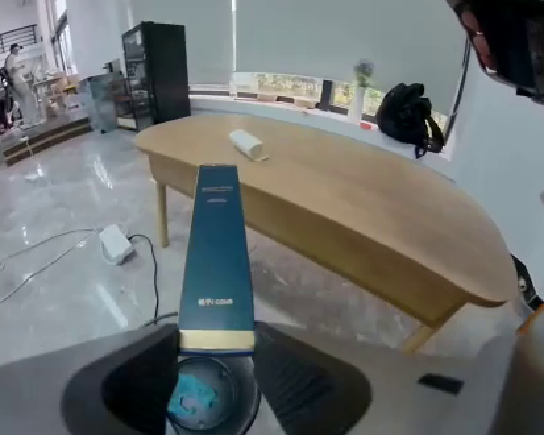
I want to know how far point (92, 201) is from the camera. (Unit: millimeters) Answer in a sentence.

Along the camera's viewing axis, point (92, 201) is 842 millimeters out.

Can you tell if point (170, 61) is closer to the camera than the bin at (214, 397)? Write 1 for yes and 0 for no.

0

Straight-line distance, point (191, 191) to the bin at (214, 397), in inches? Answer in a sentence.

The 3D distance between point (191, 191) and the bin at (214, 397) comes to 19.8 inches.

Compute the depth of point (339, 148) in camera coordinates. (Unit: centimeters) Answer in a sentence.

The camera is separated from point (339, 148) by 50.9 centimeters.

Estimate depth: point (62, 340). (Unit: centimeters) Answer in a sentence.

Point (62, 340) sits 31.3 centimeters from the camera.

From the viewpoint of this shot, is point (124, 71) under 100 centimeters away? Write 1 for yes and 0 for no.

0

